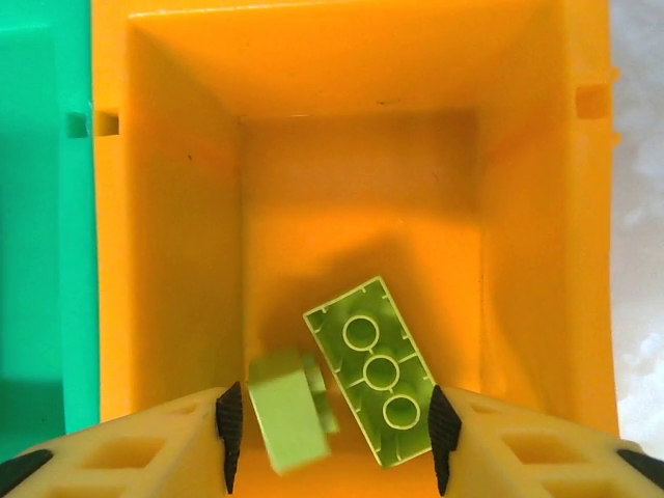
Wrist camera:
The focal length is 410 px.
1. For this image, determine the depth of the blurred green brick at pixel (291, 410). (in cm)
14.0 centimetres.
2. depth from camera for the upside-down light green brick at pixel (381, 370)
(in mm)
150 millimetres.
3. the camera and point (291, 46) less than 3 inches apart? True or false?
False.
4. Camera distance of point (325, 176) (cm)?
I'd estimate 17.1 centimetres.
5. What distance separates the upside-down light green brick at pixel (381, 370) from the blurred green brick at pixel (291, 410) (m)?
Estimated: 0.035 metres.
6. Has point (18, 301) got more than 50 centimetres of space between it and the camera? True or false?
False.
